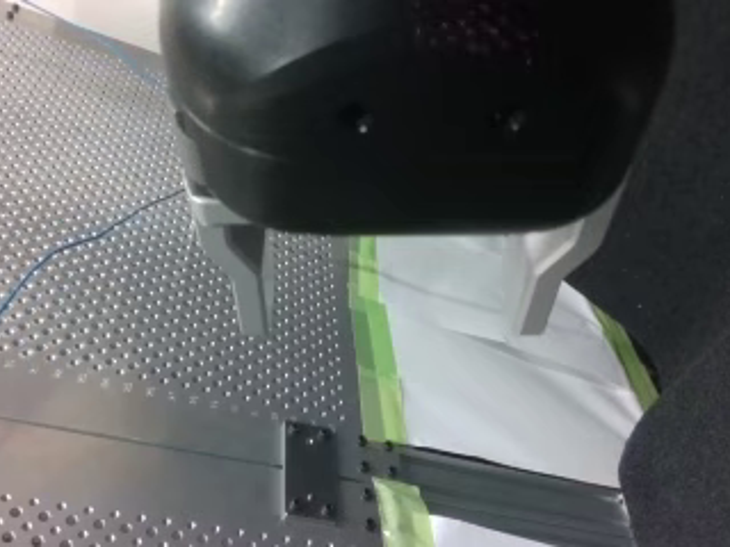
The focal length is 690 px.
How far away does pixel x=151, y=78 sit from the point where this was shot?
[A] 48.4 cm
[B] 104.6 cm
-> B
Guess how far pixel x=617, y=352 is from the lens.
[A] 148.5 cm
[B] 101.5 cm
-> B
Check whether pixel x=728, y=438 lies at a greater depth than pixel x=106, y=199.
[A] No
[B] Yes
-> A
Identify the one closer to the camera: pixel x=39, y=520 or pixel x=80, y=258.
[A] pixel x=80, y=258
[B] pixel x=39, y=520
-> B
